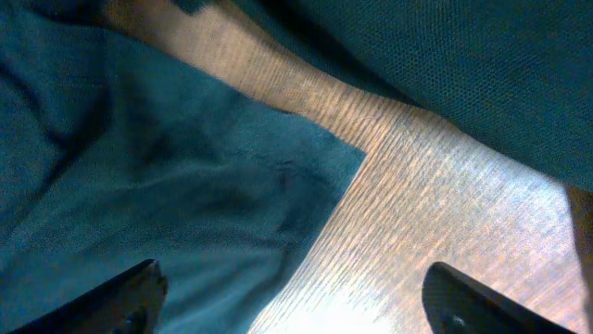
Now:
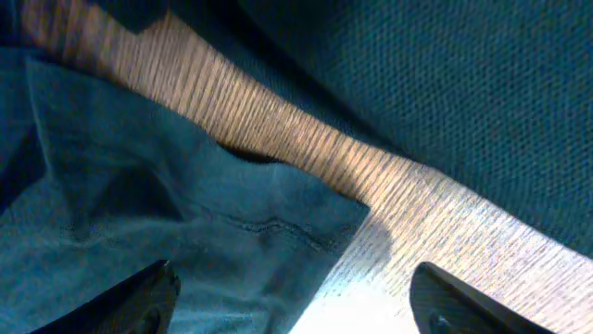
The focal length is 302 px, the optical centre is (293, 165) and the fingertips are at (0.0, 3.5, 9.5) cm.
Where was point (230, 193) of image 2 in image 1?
[259, 136]
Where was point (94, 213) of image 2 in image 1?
[150, 160]
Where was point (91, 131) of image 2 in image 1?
[151, 89]
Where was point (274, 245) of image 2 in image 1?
[289, 185]
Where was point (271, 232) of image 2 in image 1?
[288, 174]
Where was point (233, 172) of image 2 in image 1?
[262, 118]
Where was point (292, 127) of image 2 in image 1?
[306, 89]
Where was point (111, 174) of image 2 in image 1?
[164, 125]
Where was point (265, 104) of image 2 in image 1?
[286, 70]
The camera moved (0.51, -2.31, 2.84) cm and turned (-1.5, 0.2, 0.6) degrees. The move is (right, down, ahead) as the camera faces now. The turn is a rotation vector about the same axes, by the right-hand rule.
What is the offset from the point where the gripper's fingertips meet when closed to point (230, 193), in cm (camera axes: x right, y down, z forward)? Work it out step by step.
Match in image 1: (259, 136)
Lens distortion: small
With the camera's turn undone = (259, 136) rotated by (1.5, -0.2, -0.6) degrees = (257, 128)
Shift in y = 128 − 193 = -65 px
Pixels from centre = 128 − 165 = -37 px
Depth = (focal length × move down − pixels from centre × move ahead) ÷ shift = (302 × (-2.31) − (-37) × 2.84) ÷ (-65) = (-697.62 − (-105.08)) ÷ (-65) = -592.54 ÷ (-65) = 9.1 cm
Right of the camera = (x − centre x) × depth ÷ focal length = (230 − 293) × 9.1 ÷ 302 = -1.9 cm
Down from the camera = (y − centre y) × depth ÷ focal length = (193 − 165) × 9.1 ÷ 302 = 0.8 cm
From the fingertips = (right, down, depth) − fingertips = (-1.9, 0.8, 9.1) − (0.0, 3.5, 9.5) = (-1.9, -2.7, -0.4) cm
Would closing now pinch that exact spot? no
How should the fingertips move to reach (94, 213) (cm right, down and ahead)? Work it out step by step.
Match in image 1: (150, 160)
Lens distortion: small
With the camera's turn undone = (150, 160) rotated by (1.5, -0.2, -0.6) degrees = (149, 154)
Shift in y = 154 − 213 = -59 px
Pixels from centre = 154 − 165 = -11 px
Depth = (focal length × move down − pixels from centre × move ahead) ÷ shift = (302 × (-2.31) − (-11) × 2.84) ÷ (-59) = (-697.62 − (-31.24)) ÷ (-59) = -666.38 ÷ (-59) = 11.3 cm
Right of the camera ≈ -7.6 cm
Down from the camera ≈ 1.8 cm
From the fingertips = (right, down, depth) − fingertips = (-7.6, 1.8, 11.3) − (0.0, 3.5, 9.5) = (-7.6, -1.7, 1.8) cm
Would closing now pinch that exact spot? no
